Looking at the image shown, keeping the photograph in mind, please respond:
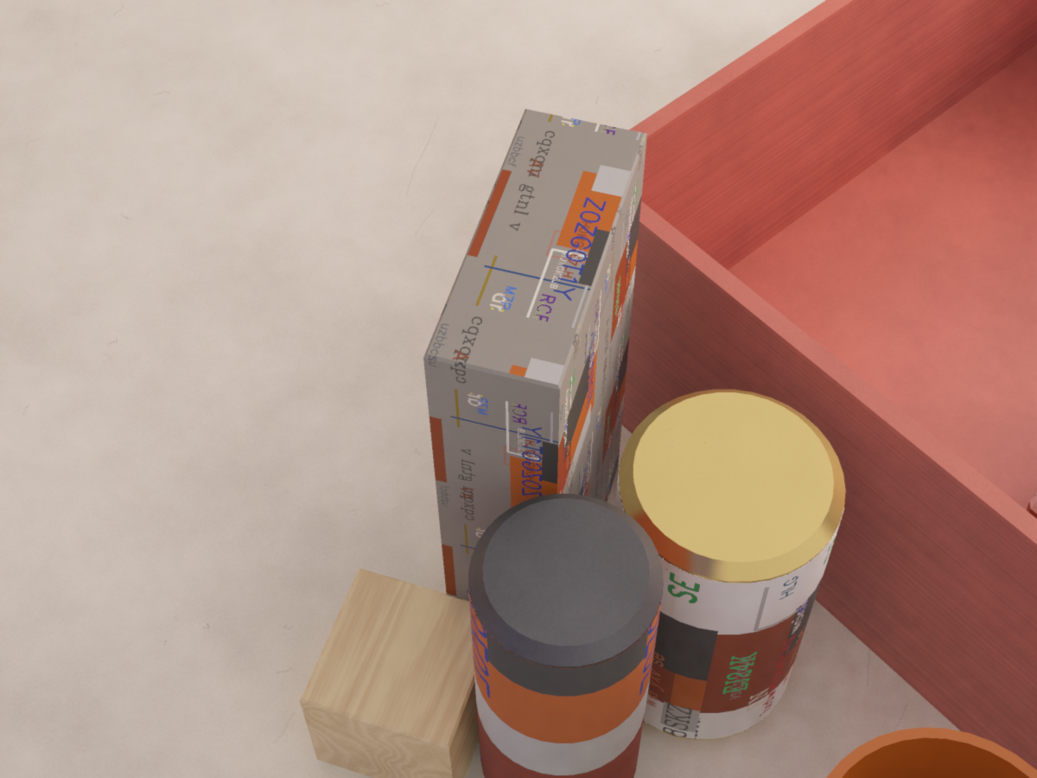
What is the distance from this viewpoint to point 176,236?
0.657 m

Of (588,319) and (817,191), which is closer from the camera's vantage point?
(588,319)

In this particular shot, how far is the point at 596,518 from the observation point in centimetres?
42.0

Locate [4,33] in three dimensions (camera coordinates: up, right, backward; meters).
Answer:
(0.171, -0.247, -0.732)

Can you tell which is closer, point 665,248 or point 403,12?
point 665,248

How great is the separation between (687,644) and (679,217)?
0.184 meters

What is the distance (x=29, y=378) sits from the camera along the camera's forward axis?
614 millimetres

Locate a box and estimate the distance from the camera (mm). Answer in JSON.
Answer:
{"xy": [537, 332], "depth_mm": 398}

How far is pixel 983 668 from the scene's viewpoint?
1.607ft

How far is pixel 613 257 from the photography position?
0.430 metres

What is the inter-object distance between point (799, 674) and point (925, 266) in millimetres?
197

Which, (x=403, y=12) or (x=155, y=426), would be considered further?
(x=403, y=12)

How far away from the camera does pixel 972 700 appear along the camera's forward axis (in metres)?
0.507

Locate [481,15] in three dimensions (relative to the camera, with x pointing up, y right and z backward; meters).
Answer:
(0.181, -0.018, -0.737)

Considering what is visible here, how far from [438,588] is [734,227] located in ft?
0.627

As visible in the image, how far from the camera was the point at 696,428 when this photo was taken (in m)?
0.451

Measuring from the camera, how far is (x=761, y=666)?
478 millimetres

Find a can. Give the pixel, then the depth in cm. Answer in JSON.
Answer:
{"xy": [729, 551], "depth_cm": 42.7}

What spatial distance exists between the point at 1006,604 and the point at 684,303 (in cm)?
14.0
